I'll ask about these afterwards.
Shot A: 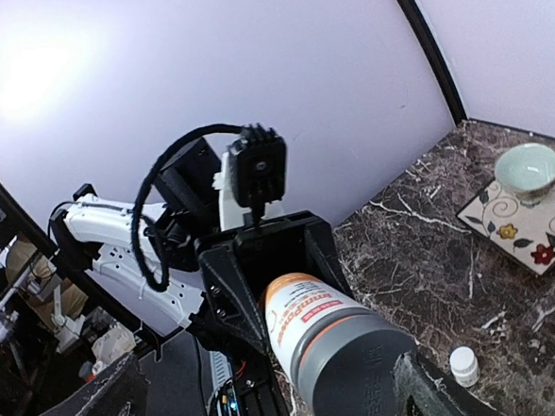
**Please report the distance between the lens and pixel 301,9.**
602 millimeters

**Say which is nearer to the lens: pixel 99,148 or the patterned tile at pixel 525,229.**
The patterned tile at pixel 525,229

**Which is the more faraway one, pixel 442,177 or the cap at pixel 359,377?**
Pixel 442,177

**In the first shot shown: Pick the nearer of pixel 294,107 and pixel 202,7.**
Pixel 202,7

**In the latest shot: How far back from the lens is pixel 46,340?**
2738 millimeters

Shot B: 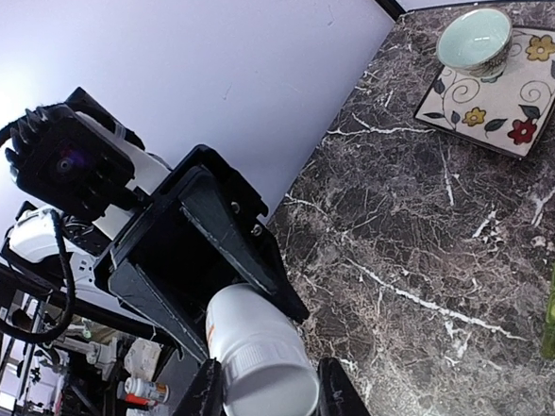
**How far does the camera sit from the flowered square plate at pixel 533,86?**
297 millimeters

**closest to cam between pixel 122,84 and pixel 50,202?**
Pixel 50,202

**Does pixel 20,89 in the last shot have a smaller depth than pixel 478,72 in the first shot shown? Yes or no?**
Yes

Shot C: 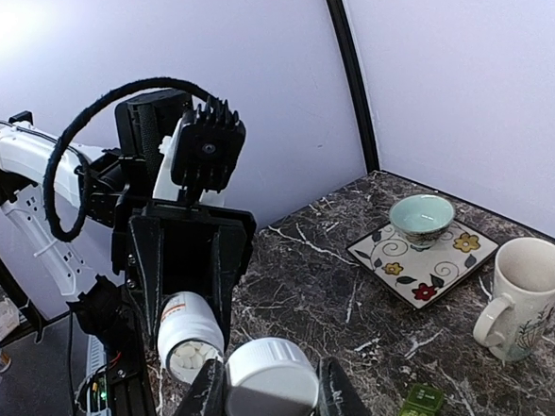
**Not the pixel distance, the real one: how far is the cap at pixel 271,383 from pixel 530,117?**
599 millimeters

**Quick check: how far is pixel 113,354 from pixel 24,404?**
247 millimeters

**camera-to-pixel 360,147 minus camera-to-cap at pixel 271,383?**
833 millimeters

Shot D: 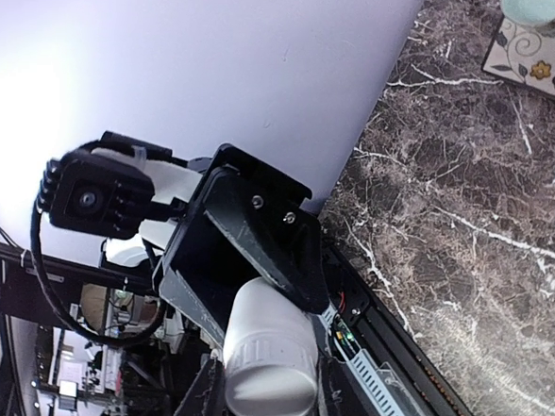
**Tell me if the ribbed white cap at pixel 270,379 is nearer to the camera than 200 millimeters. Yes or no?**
Yes

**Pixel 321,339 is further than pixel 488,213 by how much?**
220 millimeters

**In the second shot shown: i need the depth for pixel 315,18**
631 millimeters

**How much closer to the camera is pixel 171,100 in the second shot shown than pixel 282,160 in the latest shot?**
105 millimeters

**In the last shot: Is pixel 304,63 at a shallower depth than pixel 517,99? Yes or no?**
No

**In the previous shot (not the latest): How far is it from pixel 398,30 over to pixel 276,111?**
352 millimeters

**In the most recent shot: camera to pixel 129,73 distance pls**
521 millimeters

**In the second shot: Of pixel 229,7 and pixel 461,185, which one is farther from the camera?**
Pixel 229,7

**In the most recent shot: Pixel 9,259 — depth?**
550 millimeters

